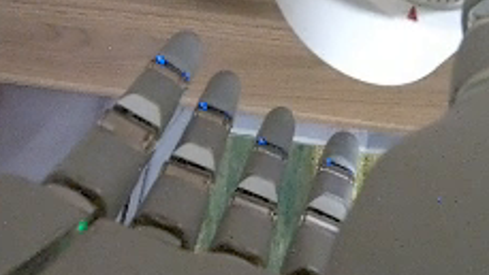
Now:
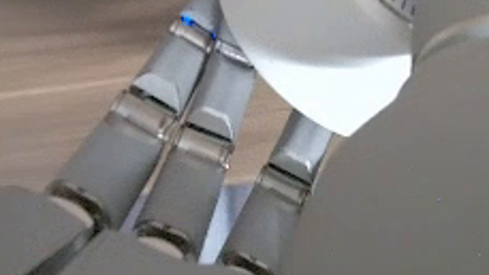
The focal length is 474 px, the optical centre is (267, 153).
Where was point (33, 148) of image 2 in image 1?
out of view
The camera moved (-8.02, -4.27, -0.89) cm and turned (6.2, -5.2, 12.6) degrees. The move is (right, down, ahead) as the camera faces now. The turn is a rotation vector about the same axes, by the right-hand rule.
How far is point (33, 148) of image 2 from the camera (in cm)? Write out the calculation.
Match in image 1: out of view, so can't triangulate
Depth by eye ≈ 29.4 cm
